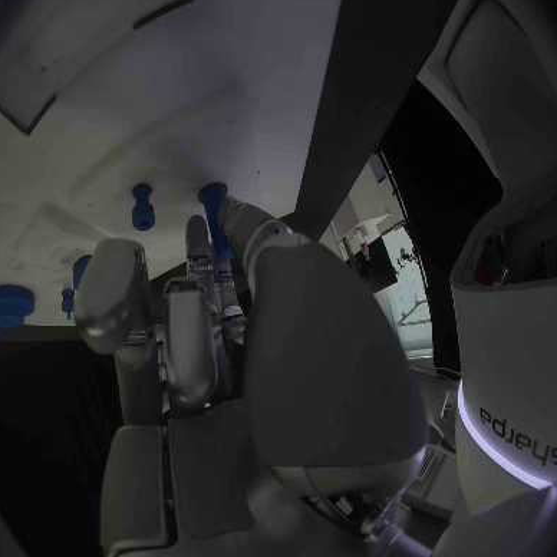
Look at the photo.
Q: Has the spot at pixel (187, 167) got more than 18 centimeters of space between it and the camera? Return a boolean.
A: False
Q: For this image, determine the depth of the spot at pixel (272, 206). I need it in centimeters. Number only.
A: 20.4
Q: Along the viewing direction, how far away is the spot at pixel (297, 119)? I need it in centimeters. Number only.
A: 11.4
